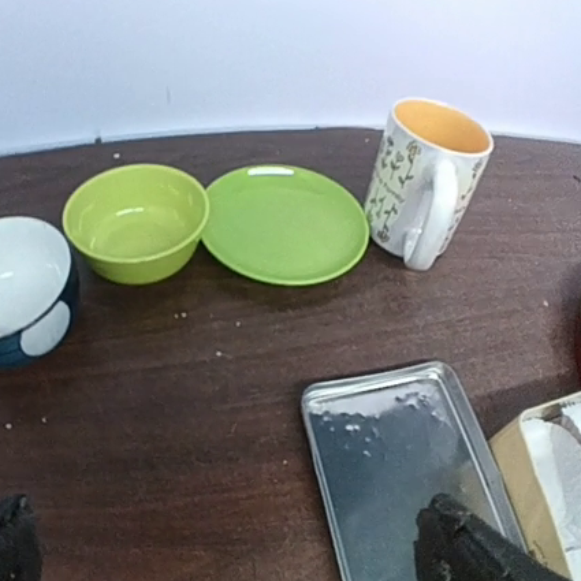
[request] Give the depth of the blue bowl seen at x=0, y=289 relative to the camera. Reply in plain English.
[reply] I'd say 330 millimetres.
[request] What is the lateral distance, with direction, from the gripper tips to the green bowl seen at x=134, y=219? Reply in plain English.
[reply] 82 millimetres left, approximately.
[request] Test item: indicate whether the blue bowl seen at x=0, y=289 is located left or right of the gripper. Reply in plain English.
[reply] It's left for the blue bowl seen at x=0, y=289.
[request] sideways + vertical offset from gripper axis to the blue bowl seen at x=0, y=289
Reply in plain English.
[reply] You'd move 177 millimetres left and 50 millimetres down.
